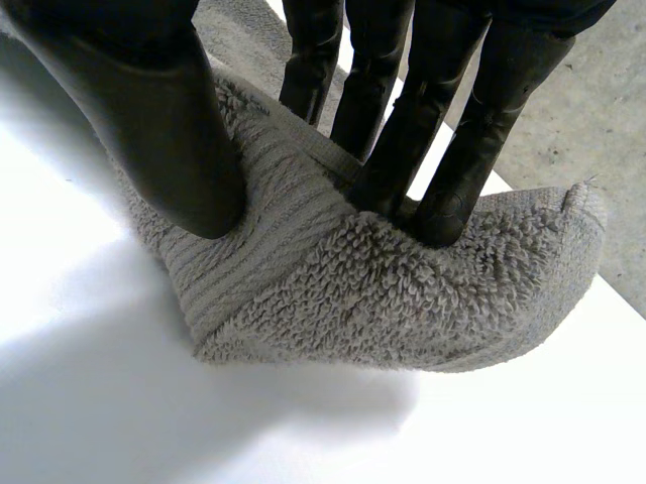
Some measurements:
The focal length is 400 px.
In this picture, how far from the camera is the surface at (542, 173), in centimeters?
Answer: 58.9 cm
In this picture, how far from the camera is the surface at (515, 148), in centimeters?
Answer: 60.3 cm
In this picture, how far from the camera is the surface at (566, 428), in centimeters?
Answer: 23.3 cm
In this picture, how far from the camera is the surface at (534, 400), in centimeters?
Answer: 23.0 cm
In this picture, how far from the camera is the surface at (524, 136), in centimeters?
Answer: 59.3 cm
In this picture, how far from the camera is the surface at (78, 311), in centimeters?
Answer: 12.3 cm
